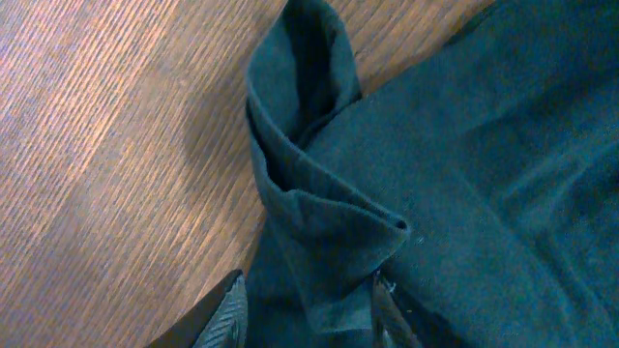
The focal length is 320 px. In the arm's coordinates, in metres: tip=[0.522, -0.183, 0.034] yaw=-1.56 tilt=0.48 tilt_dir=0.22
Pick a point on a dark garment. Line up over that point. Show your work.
Dark garment: pixel (437, 182)
Going straight down, the gripper lands at: (309, 277)
Offset right in the picture ≈ 0.045 m
Offset up in the picture ≈ 0.032 m
Picture right, in the arm's axes = (cos(yaw), sin(yaw)) = (cos(-1.56), sin(-1.56)) = (0.011, -1.000)
Picture up, in the arm's axes = (-sin(yaw), cos(yaw)) = (1.000, 0.011)
Move = offset right · picture right + offset up · picture up = 0.045 · (0.011, -1.000) + 0.032 · (1.000, 0.011) = (0.032, -0.045) m
New position = tip + move = (0.522, -0.183) + (0.032, -0.045) = (0.554, -0.228) m
Length of the move = √(0.032² + (-0.045)²) = 0.055 m
Lined up before the move (within 0.02 m)? 0.055 ≥ 0.02, so no
